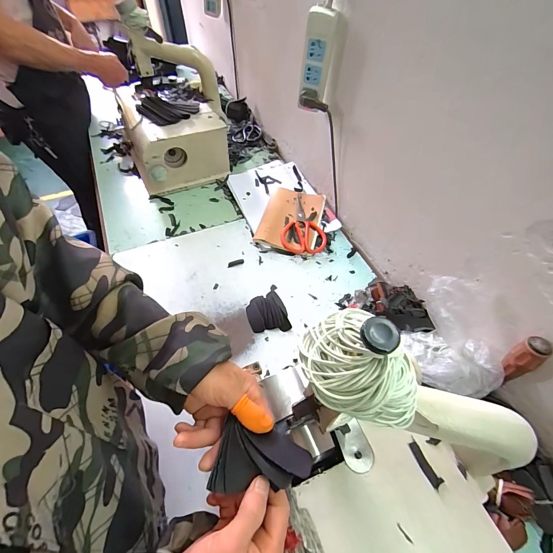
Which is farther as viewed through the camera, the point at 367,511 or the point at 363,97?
the point at 363,97

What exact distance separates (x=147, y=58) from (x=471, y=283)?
35.81 inches

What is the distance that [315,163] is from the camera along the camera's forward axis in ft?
2.838

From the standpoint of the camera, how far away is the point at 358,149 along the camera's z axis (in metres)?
0.635

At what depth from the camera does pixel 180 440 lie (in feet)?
0.874

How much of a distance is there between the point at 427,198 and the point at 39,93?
3.421 feet

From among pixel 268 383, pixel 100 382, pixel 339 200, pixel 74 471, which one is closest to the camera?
pixel 74 471

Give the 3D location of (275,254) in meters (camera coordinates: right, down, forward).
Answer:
(-0.001, -0.052, 0.693)

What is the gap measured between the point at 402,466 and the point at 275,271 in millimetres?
427

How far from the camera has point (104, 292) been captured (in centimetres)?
31.1

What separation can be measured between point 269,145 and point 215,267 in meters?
0.508

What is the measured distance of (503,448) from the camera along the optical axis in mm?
256

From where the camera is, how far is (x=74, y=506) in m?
0.233

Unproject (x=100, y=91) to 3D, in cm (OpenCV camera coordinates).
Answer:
(-64.2, -67.4, 108.7)

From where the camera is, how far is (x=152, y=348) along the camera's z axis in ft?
1.002

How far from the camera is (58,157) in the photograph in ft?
2.996

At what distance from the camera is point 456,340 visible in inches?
16.81

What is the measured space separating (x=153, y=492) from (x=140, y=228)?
570 millimetres

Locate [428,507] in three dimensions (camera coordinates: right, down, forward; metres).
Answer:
(0.158, 0.239, 0.310)

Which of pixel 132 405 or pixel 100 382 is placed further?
pixel 132 405

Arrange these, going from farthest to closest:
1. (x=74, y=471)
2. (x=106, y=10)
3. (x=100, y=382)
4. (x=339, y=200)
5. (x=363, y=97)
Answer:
(x=106, y=10) > (x=339, y=200) > (x=363, y=97) > (x=100, y=382) > (x=74, y=471)

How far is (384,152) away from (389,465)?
1.738 ft

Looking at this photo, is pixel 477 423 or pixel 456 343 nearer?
pixel 477 423
